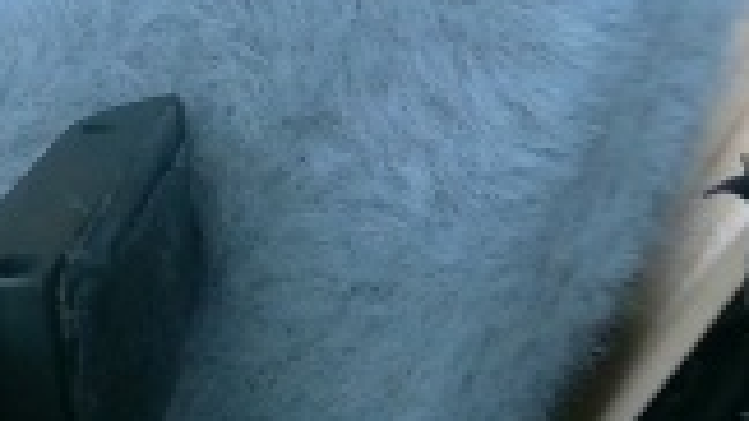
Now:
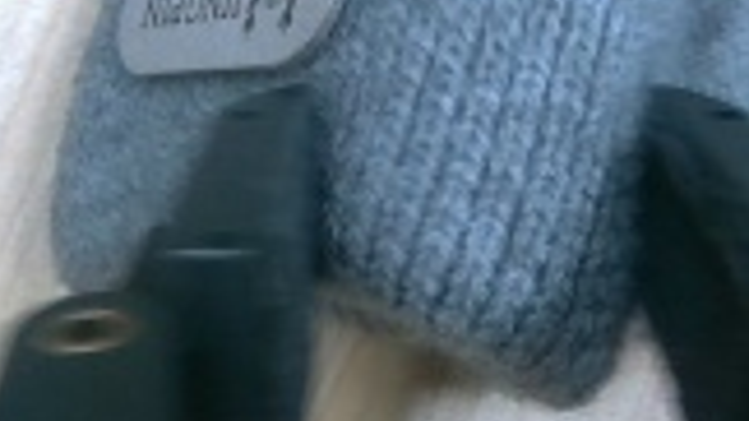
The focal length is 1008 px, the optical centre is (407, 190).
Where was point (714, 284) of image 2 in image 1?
on the gripper
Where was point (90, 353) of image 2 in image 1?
on the gripper
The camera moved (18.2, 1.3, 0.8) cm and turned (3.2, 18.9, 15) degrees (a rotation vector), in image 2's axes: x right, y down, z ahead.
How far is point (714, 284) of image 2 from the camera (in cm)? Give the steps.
In image 1: it moves with the camera, so can't triangulate
Depth by eye ≈ 8.4 cm
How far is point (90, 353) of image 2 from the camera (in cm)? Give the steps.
In image 1: it moves with the camera, so can't triangulate
Depth by eye ≈ 7.3 cm
